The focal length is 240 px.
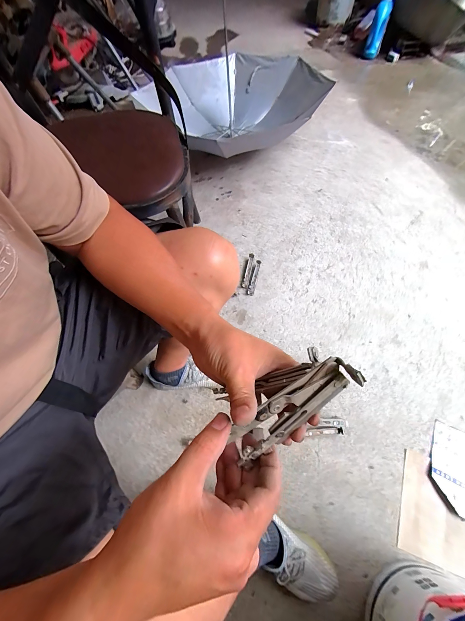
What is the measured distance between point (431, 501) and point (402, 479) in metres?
0.077

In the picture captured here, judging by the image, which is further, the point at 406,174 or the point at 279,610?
the point at 406,174

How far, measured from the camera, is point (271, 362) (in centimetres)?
27.0

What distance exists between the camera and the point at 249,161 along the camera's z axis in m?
1.194

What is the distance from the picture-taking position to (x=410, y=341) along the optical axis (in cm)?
82.0

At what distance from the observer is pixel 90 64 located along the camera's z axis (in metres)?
1.547

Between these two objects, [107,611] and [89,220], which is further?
[89,220]

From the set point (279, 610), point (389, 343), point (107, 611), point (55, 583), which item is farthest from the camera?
point (389, 343)

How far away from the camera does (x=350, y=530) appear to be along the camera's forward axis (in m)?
0.621

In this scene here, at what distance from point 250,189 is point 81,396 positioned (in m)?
1.060

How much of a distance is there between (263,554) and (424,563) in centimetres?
44.0

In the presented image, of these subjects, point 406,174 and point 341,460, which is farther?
point 406,174

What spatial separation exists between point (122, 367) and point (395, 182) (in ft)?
4.599

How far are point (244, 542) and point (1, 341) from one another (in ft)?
0.936

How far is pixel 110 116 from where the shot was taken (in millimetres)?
645

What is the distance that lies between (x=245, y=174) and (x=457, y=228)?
93.9 cm

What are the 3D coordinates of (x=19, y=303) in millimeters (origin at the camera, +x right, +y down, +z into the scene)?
(-225, -7, 254)

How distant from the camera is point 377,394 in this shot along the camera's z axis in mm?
758

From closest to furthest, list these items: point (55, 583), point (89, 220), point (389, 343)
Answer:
point (55, 583) < point (89, 220) < point (389, 343)

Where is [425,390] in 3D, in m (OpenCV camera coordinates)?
(0.606, 0.251, 0.756)

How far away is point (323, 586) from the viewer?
0.538 m

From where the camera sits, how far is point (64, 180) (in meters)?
0.269

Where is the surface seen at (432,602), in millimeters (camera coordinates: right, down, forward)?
(372, 542, 449)
